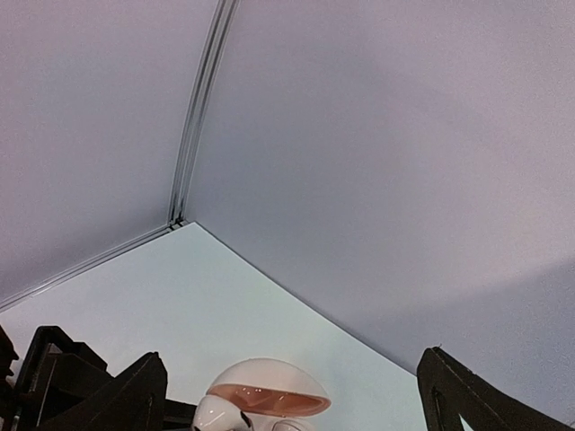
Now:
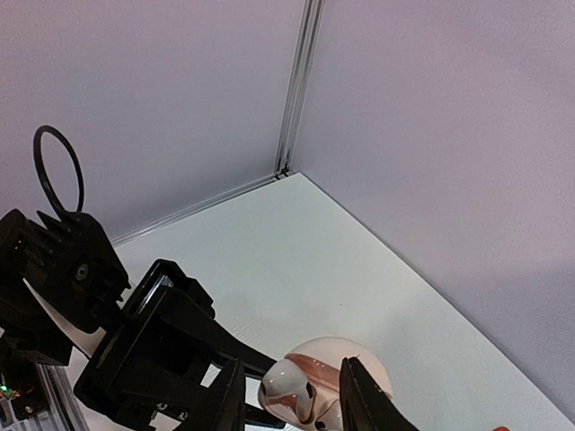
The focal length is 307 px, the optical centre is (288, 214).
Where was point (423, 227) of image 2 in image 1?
[326, 271]
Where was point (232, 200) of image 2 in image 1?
[125, 254]
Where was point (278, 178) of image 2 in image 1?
[172, 228]
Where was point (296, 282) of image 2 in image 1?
[199, 339]
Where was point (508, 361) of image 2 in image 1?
hidden
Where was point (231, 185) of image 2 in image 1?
[124, 237]
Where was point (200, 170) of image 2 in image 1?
[92, 222]
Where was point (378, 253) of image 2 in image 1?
[281, 301]
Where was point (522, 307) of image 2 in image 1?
[437, 336]
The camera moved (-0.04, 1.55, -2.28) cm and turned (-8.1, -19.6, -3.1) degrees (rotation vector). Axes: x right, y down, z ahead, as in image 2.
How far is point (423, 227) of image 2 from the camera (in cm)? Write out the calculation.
Same point in image 1: (326, 271)
Lens distortion: too large to triangulate
Depth: about 60.3 cm
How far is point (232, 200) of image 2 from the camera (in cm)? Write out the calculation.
Same point in image 1: (125, 254)
Lens distortion: too large to triangulate
Depth: about 72.4 cm
